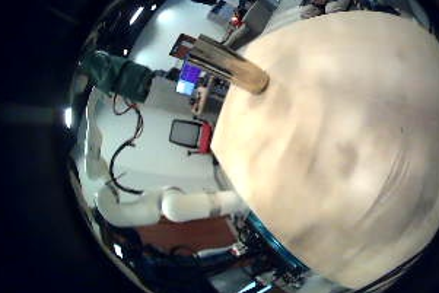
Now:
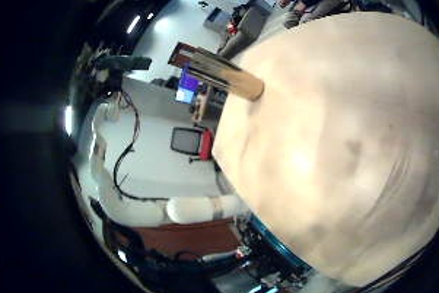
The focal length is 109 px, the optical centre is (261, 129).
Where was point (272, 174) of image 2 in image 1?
[271, 170]
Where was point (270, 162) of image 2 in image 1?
[270, 158]
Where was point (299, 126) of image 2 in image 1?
[303, 122]
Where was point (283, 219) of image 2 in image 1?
[281, 217]
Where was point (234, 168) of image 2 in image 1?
[233, 163]
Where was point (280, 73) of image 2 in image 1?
[285, 67]
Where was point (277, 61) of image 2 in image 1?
[282, 55]
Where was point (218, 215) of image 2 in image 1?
[215, 212]
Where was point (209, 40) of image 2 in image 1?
[212, 32]
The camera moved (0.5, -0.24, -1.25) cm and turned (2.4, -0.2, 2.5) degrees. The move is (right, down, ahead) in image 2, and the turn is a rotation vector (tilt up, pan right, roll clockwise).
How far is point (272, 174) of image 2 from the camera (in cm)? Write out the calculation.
Same point in image 1: (271, 170)
Lens distortion: small
Corrected for the turn = (271, 170) rotated by (-2.4, 0.2, -2.5) degrees = (273, 175)
Shift in x = 273 - 272 = 1 px, too small to triangulate
Depth by eye ≈ 30.9 cm
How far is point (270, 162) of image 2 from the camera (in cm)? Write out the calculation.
Same point in image 1: (270, 158)
Lens distortion: small
Corrected for the turn = (270, 158) rotated by (-2.4, 0.2, -2.5) degrees = (272, 163)
Shift in x = 272 - 270 = 2 px, too small to triangulate
Depth by eye ≈ 32.4 cm
